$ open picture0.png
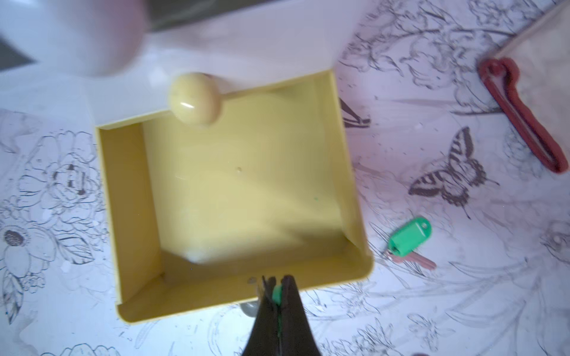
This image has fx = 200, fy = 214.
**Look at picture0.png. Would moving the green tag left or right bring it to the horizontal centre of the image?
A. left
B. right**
A.

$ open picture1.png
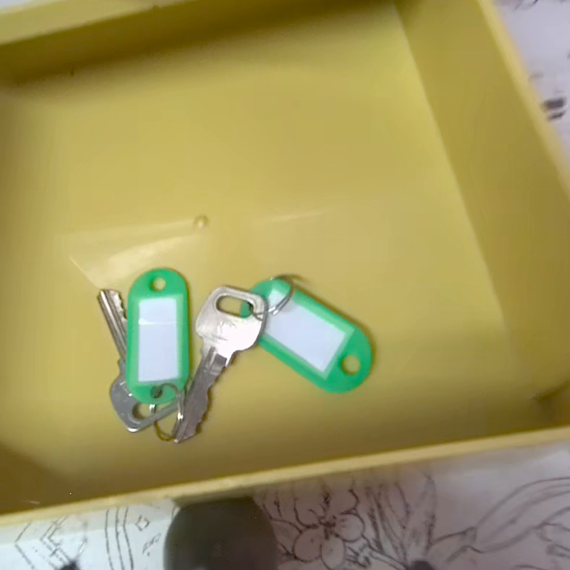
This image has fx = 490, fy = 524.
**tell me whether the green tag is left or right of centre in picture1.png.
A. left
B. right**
A.

